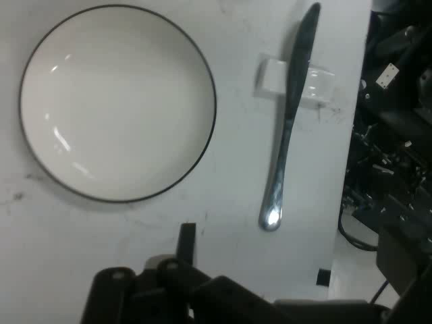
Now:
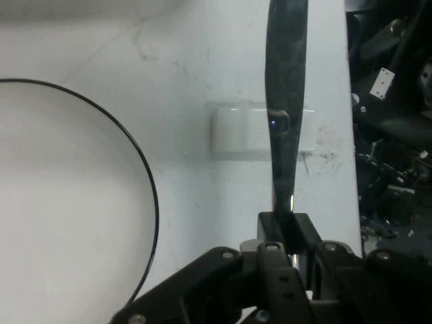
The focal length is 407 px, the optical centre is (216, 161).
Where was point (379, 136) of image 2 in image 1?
[375, 121]
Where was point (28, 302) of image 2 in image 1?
[111, 166]
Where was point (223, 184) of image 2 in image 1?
[258, 115]
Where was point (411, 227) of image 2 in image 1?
[384, 204]
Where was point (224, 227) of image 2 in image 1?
[253, 144]
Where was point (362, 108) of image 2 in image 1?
[367, 95]
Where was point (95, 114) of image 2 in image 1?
[183, 45]
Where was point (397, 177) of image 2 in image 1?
[382, 159]
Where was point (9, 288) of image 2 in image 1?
[100, 154]
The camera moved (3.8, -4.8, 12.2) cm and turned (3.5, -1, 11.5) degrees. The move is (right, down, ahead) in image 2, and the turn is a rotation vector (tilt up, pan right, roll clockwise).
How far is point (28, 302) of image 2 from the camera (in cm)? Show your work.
Match in image 1: (111, 166)
Lens distortion: small
Corrected for the turn = (111, 166) rotated by (-3.5, 1, -11.5) degrees = (124, 211)
Disparity in x = 124 - 28 = 96 px
Pixels from centre = 124 - 216 = -92 px
Depth = (focal length × move right - pixels from centre × move ahead) / disparity = (407 × 3.8 - (-92) × 12.2) / 96 = (1546.6 - (-1122.4)) / 96 = 2669 / 96 = 27.8 cm
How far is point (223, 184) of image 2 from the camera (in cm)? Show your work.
Match in image 1: (258, 115)
Lens distortion: small
Corrected for the turn = (258, 115) rotated by (-3.5, 1, -11.5) degrees = (257, 132)
Disparity in y = 132 - 184 = -52 px
Pixels from centre = 132 - 161 = -29 px
Depth = (focal length × move down - pixels from centre × move ahead) / disparity = (407 × (-4.8) - (-29) × 12.2) / (-52) = (-1953.6 - (-353.8)) / (-52) = -1599.8 / (-52) = 30.8 cm
